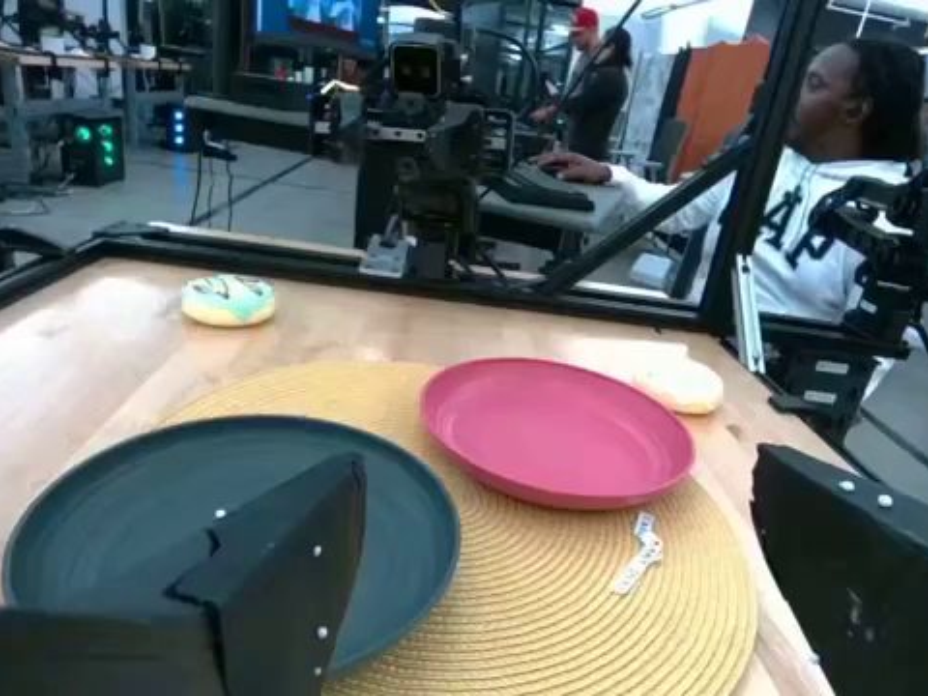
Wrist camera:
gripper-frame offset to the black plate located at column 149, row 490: 193 millimeters to the left / 123 millimeters down / 186 millimeters forward
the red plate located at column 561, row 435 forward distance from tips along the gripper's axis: 328 millimeters
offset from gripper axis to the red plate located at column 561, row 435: 38 millimeters to the right / 164 millimeters down
